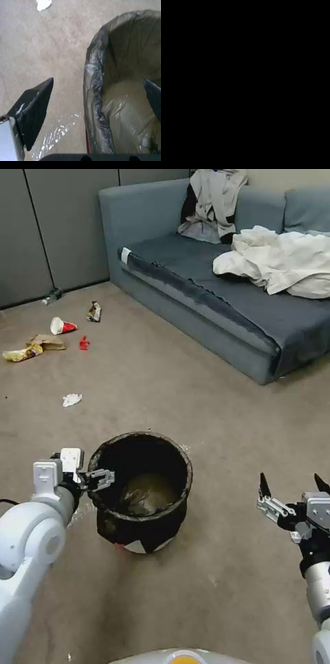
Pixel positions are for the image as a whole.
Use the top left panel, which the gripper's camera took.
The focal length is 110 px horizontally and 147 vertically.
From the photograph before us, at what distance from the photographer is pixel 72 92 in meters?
0.41

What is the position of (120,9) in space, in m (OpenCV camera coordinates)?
(0.217, -0.289, 0.583)

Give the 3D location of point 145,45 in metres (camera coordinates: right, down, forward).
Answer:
(0.140, -0.057, 0.227)

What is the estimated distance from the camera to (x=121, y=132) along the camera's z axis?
1.149 ft

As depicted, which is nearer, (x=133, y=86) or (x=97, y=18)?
(x=133, y=86)

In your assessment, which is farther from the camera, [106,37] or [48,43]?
[48,43]

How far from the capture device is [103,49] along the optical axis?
0.16m

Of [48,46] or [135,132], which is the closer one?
[135,132]

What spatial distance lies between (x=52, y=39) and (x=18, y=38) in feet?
0.50

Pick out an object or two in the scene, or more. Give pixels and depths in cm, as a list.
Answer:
- trash can [117,67]: 28.2 cm

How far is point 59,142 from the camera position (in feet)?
1.10

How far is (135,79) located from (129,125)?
11.6cm

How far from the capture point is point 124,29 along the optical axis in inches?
7.69

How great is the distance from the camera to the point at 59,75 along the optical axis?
43.7 centimetres

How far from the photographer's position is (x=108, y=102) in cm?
37.4

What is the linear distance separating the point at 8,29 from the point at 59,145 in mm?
476

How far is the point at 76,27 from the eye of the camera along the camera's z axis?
0.54 metres

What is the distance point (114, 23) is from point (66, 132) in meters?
0.28
